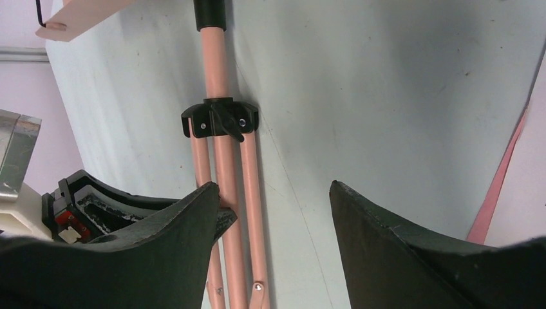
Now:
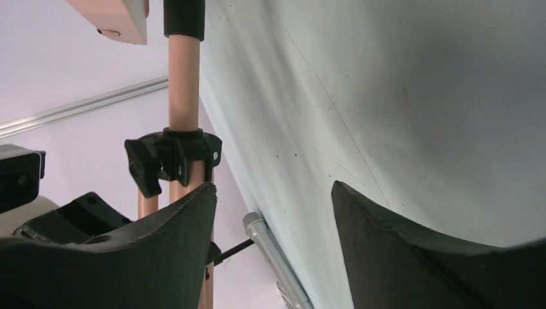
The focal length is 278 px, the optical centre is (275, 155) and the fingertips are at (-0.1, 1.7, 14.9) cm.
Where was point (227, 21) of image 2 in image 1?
[154, 26]
